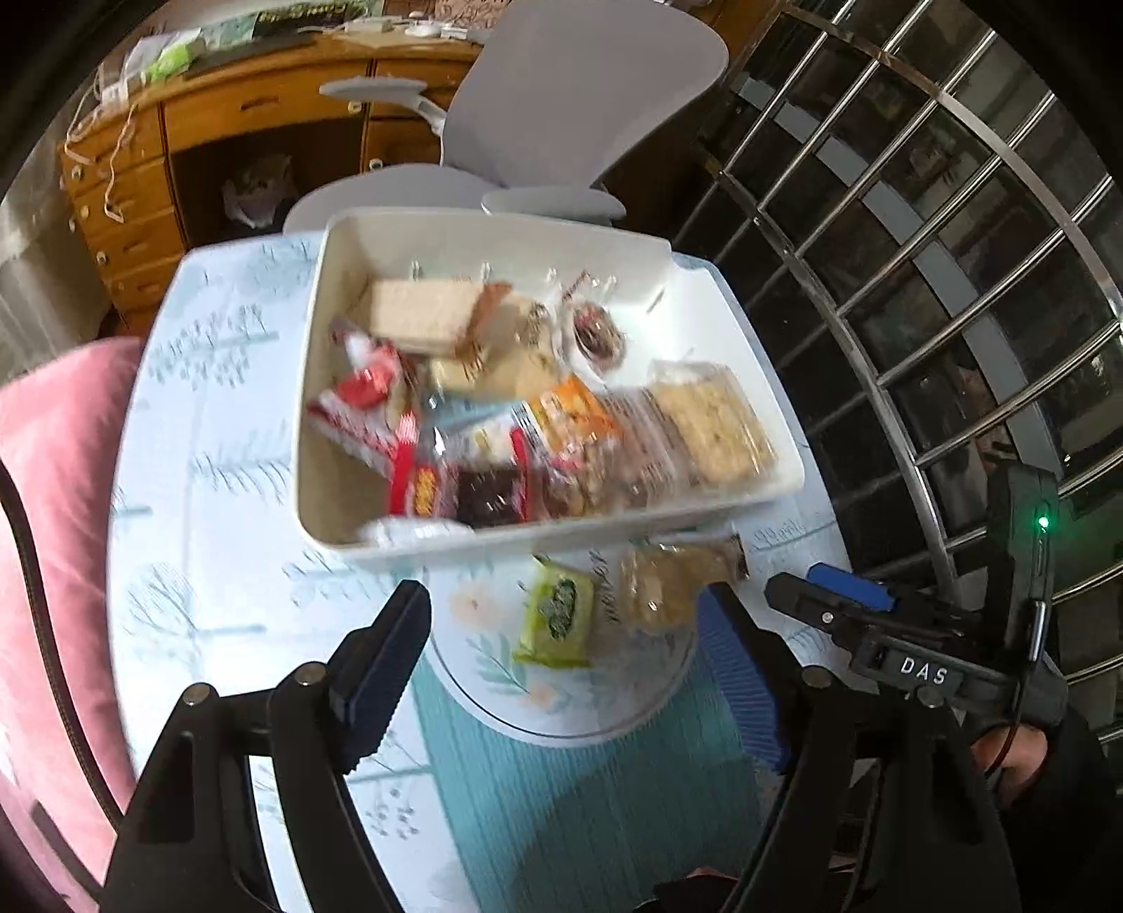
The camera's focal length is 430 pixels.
For the green packet, the width is 4.3 cm.
The segment joining the white bin @ column 672, row 312 and the green packet @ column 563, row 594 has a length of 29.0 cm.
Along the camera's viewing axis, the white bin is 39.4 cm out.
